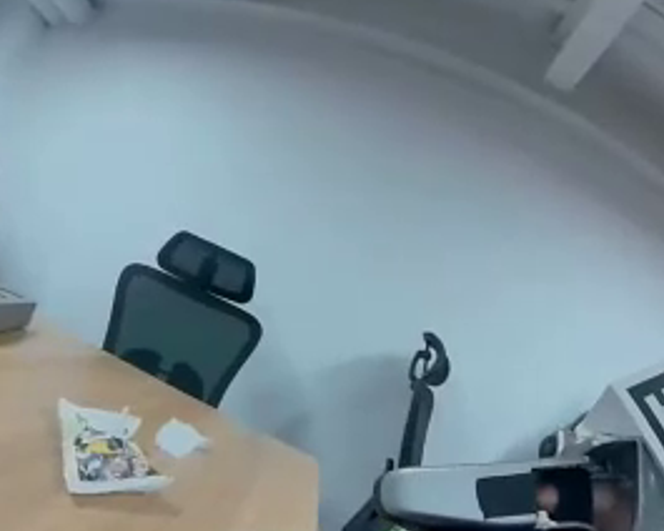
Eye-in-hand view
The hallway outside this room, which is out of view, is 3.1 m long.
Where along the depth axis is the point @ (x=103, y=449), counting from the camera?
Roughly 1.0 ft.
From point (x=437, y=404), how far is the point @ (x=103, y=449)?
Roughly 5.1 ft.
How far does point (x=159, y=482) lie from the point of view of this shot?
Roughly 1.1 ft.
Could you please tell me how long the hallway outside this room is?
3.1 m
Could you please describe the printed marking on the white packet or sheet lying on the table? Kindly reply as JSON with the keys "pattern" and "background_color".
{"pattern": "busy multicolored print", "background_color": "white"}
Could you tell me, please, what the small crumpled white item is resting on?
The wooden table.
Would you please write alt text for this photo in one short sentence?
A tilted view of an office with a wooden table, black chairs and a plain pale wall.
